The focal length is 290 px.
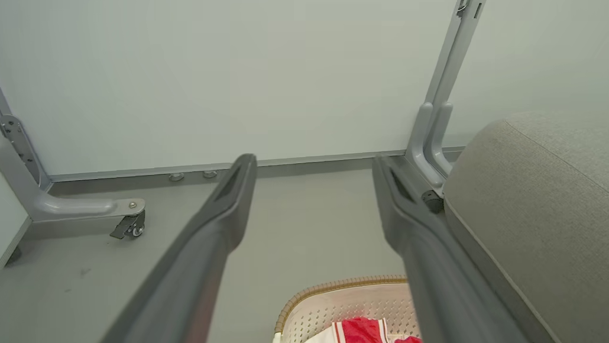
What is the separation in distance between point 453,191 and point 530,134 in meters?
0.19

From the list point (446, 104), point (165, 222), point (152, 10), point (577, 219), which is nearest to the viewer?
point (577, 219)

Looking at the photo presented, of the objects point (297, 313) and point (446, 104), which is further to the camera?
point (446, 104)

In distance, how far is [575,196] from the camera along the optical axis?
0.40 meters

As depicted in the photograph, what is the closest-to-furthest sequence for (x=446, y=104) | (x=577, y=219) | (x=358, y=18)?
(x=577, y=219) < (x=358, y=18) < (x=446, y=104)

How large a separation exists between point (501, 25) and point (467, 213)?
0.49 m

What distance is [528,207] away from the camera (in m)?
0.46

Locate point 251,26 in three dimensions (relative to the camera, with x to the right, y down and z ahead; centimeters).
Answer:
(-10.4, -28.8, 55.4)

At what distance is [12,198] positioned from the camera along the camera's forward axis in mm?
503

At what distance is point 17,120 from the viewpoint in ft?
1.80

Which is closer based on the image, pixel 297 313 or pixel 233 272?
pixel 297 313

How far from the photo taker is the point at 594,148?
0.43 m

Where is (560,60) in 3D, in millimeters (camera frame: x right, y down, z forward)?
(747, -321, 791)

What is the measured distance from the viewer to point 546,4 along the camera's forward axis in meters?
0.67

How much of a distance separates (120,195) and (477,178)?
0.81m

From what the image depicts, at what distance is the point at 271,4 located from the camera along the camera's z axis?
1.764 ft

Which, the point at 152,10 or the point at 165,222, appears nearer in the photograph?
the point at 152,10

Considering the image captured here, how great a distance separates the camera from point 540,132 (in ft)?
1.58

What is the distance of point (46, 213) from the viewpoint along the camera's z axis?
0.55 m

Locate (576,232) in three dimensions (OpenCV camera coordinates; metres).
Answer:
(0.376, 0.086, 0.392)

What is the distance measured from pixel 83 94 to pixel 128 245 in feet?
1.06

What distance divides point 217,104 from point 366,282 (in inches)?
18.40

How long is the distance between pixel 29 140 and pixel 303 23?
0.62 meters
